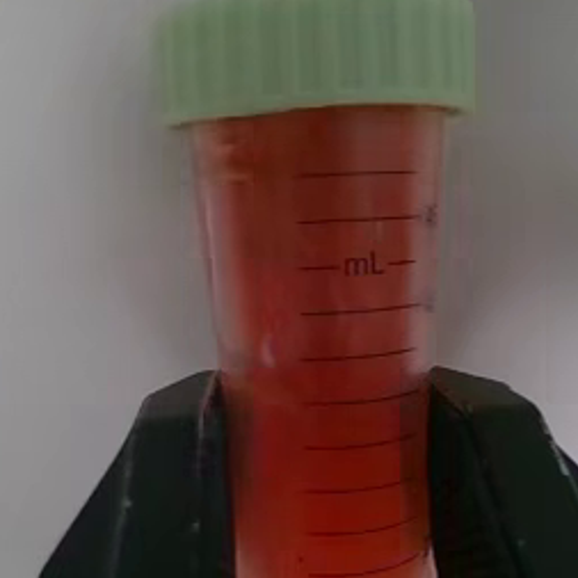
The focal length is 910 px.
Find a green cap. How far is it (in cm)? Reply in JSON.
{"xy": [302, 42], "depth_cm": 8.0}
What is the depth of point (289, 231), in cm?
8.6
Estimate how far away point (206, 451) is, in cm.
8.3
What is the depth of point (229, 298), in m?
0.091
